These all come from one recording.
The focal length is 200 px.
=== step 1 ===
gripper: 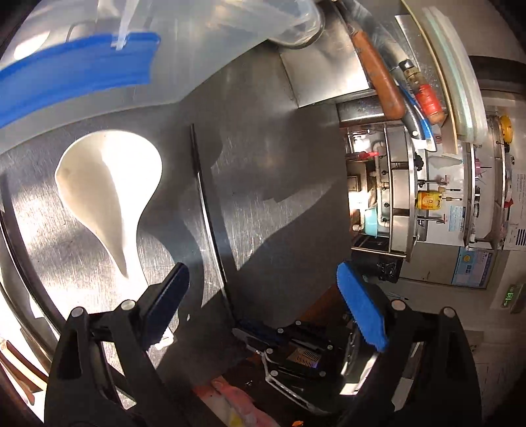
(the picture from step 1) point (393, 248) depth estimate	1783mm
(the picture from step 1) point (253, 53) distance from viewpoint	213mm
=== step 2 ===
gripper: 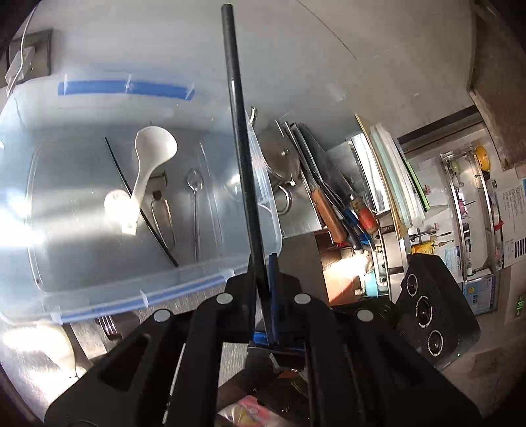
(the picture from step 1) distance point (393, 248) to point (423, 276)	1130mm
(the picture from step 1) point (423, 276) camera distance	2097mm
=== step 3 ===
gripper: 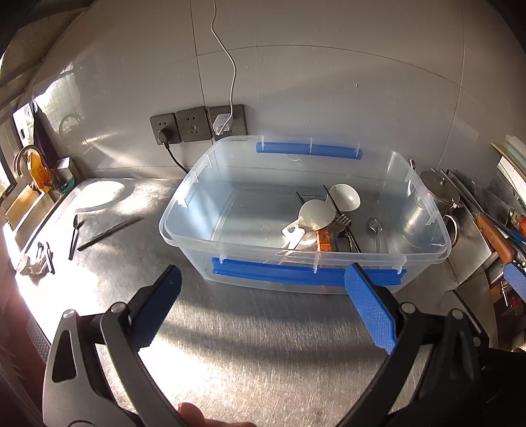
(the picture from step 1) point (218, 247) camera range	210mm
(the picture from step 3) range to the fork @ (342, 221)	380mm
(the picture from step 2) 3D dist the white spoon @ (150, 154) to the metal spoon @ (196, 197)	121mm
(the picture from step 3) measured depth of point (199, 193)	347mm
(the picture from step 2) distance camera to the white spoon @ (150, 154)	318mm
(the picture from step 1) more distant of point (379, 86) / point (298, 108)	point (298, 108)
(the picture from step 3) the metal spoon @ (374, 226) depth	390mm
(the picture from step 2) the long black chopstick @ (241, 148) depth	87mm
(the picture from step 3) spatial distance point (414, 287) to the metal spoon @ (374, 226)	160mm
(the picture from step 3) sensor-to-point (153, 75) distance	361mm
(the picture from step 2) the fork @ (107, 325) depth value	203mm
